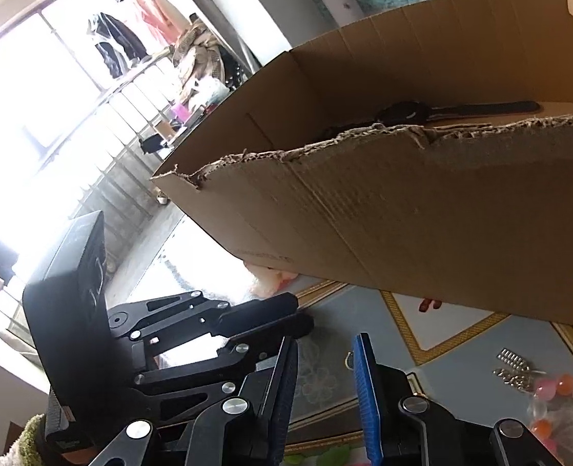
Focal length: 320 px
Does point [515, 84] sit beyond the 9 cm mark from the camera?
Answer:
yes
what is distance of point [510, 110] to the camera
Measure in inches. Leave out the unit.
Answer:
7.9
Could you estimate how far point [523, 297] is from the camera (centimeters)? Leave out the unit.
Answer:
10.1
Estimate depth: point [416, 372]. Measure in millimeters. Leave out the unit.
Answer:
131
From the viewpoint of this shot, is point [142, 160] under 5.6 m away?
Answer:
yes
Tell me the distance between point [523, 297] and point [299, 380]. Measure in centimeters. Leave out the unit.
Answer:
12.8
